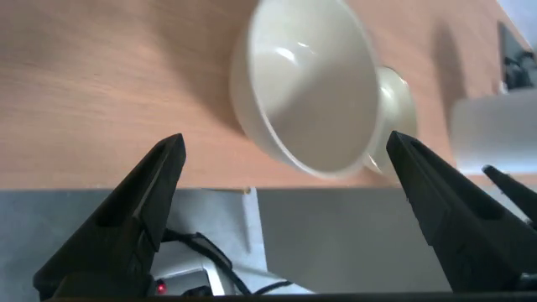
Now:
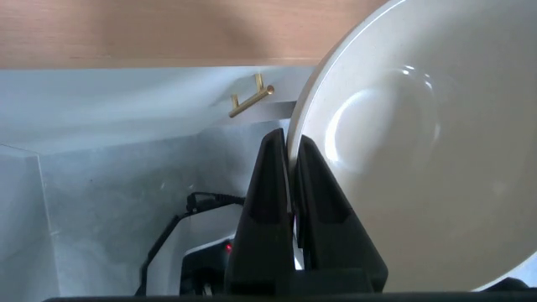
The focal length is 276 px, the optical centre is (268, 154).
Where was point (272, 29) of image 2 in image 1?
[254, 174]
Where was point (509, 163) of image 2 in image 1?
out of view
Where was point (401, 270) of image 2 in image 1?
out of view
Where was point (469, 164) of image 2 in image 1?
out of view
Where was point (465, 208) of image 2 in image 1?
out of view
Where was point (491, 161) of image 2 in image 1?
out of view
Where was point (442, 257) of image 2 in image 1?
out of view
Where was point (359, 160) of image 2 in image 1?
out of view
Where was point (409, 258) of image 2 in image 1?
out of view
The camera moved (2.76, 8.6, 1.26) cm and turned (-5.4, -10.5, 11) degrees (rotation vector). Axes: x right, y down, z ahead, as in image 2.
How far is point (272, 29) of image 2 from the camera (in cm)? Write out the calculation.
Same point in image 1: (254, 174)
Lens distortion: small
Corrected for the turn = (254, 174) rotated by (5.4, 10.5, -11) degrees = (306, 146)
Shift in y = 146 − 29 = 117 px
Pixels from centre = 146 − 154 = -8 px
Depth = (focal length × move down − pixels from centre × move ahead) ÷ shift = (276 × 8.6 − (-8) × 1.26) ÷ 117 = (2373.6 − (-10.08)) ÷ 117 = 2383.68 ÷ 117 = 20.4 cm
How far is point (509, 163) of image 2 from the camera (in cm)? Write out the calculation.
Same point in image 1: out of view, so can't triangulate
Depth by eye ≈ 15.1 cm
